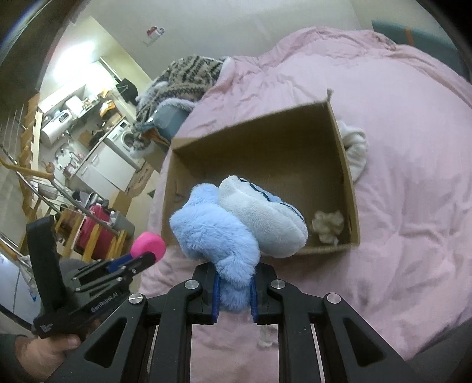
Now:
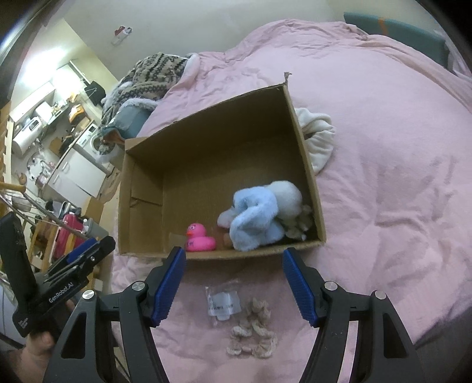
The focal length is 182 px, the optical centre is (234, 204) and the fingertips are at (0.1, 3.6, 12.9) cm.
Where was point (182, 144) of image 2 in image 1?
[228, 148]
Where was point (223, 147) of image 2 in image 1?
[265, 153]
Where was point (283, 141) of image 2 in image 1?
[323, 152]
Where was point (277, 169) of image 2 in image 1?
[316, 177]
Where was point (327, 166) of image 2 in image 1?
[361, 177]
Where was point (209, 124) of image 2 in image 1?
[256, 132]
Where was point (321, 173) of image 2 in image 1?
[355, 184]
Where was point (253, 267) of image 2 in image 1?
[291, 266]
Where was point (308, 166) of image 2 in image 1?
[348, 178]
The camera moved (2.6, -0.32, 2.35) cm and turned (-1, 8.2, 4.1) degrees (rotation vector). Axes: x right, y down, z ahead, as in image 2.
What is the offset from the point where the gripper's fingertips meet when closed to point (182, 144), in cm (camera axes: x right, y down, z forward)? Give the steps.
In image 1: (228, 148)
Lens distortion: too large to triangulate
Depth: about 28.3 cm
Right of the camera: about -8.7 cm
Down from the camera: about -10.0 cm
From the fingertips = (right, down, depth) - fingertips = (-8.7, -10.0, 28.3) - (0.1, 3.6, 12.9) = (-8.8, -13.6, 15.4) cm
Between the fingers? no
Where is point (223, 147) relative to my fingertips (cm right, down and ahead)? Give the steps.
In image 1: (265, 153)
Lens distortion: too large to triangulate
Depth: about 30.5 cm
Right of the camera: about -2.0 cm
Down from the camera: about -9.9 cm
From the fingertips = (right, down, depth) - fingertips = (-2.0, -9.9, 30.5) - (0.1, 3.6, 12.9) = (-2.1, -13.5, 17.6) cm
Between the fingers? no
